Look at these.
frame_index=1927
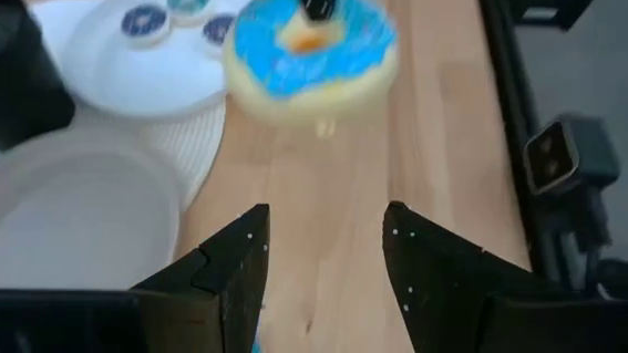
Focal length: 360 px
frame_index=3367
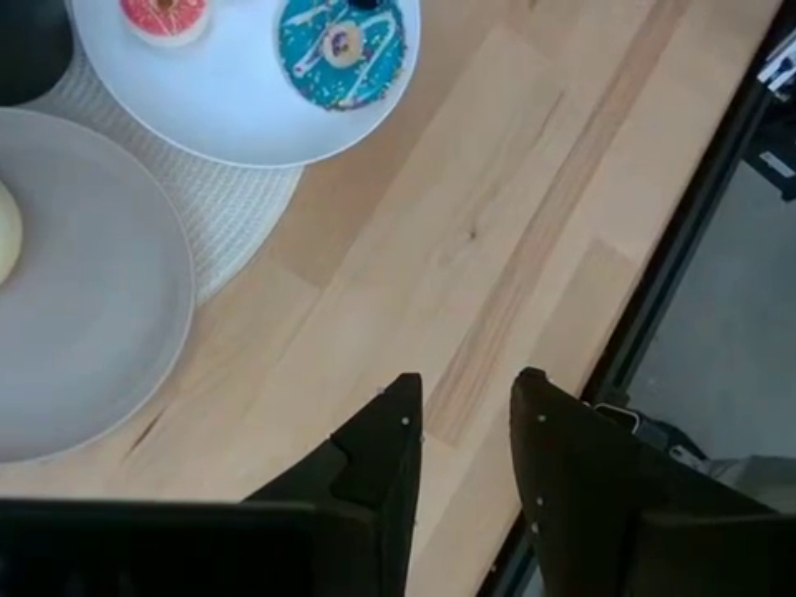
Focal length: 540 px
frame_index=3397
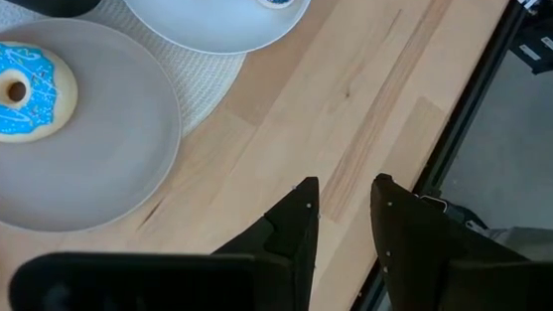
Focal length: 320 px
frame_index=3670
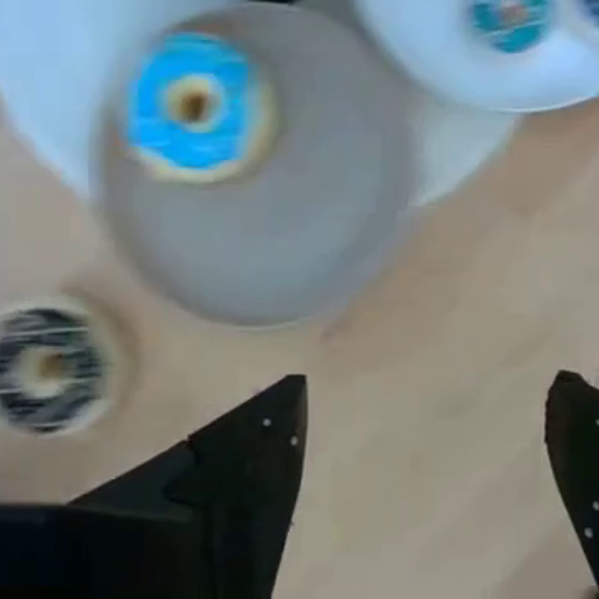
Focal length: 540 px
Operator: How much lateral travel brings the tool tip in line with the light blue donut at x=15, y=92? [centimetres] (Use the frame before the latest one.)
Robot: left by 25.4cm
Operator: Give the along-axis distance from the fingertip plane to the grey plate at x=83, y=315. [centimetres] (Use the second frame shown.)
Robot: 18.3cm
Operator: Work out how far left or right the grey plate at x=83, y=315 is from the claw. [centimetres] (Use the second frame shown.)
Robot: left by 19.0cm
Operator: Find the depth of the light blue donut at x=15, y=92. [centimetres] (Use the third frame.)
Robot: 26.6cm
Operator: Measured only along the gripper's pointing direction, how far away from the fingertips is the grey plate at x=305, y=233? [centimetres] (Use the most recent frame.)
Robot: 22.6cm
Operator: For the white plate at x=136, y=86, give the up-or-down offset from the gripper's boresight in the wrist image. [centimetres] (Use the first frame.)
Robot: up by 0.3cm
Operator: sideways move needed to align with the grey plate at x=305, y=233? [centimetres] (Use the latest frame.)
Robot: left by 4.4cm
